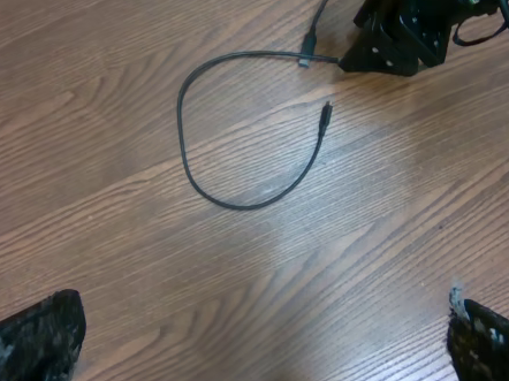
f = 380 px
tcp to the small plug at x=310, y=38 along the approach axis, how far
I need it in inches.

Approximately 15.6 in.

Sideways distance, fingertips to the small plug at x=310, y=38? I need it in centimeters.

Right: 4.5 cm.

